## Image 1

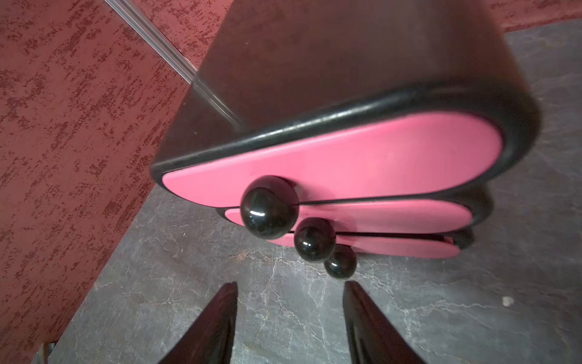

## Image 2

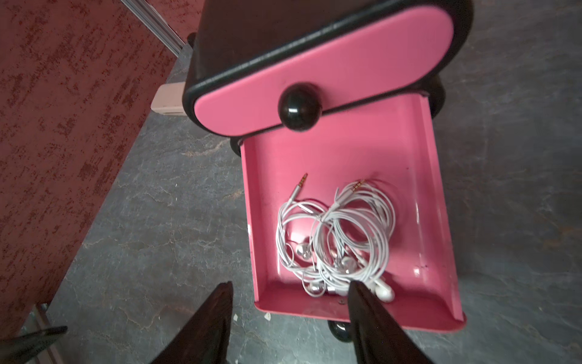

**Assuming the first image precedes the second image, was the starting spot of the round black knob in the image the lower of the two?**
Yes

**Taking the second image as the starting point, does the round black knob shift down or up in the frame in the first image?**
Down

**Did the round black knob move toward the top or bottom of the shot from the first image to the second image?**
Top

